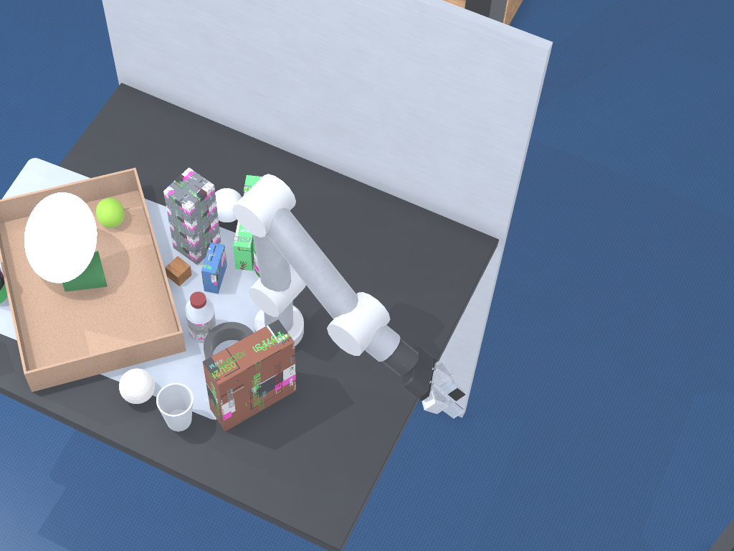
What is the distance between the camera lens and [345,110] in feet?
8.38

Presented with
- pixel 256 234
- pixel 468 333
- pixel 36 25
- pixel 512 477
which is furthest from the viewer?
pixel 36 25

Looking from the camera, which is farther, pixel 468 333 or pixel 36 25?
pixel 36 25

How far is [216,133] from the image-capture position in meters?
2.78

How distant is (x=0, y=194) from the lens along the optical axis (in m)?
3.73

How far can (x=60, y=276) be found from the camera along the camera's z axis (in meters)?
2.50

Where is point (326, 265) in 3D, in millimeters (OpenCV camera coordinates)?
(-68, -17, 2155)

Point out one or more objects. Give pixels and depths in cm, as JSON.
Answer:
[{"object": "ball", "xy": [226, 204], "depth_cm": 260.6}]

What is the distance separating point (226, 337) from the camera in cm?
250.8

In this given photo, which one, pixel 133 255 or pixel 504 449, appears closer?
pixel 133 255

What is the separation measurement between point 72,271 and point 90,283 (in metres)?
0.05

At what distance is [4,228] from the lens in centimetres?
263.0

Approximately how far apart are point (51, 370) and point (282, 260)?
498 mm

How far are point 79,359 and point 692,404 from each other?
177.1cm

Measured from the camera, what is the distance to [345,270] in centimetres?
261.1

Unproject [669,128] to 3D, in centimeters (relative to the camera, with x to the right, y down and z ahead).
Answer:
(92.3, -45.0, 393.9)

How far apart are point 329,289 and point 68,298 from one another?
66.7 cm

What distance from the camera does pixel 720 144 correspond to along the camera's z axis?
391.3cm
